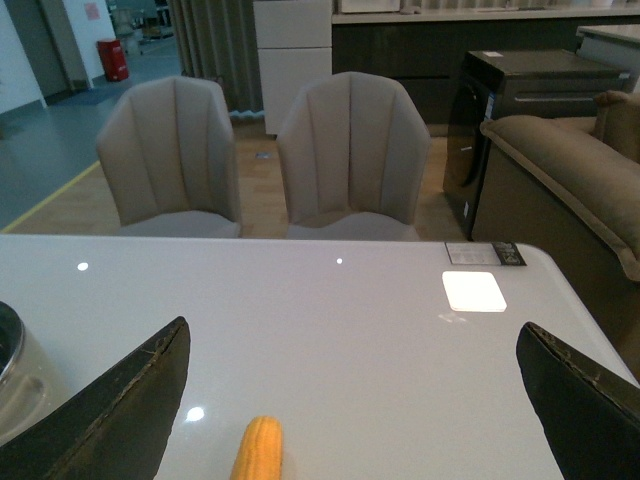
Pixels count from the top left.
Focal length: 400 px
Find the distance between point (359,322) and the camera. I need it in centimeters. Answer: 60.3 cm
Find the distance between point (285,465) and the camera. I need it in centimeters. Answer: 40.4 cm
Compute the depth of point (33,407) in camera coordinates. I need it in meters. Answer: 0.359 m
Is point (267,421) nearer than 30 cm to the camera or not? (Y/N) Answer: N
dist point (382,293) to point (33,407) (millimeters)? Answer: 476 mm
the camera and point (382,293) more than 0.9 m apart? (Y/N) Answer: N
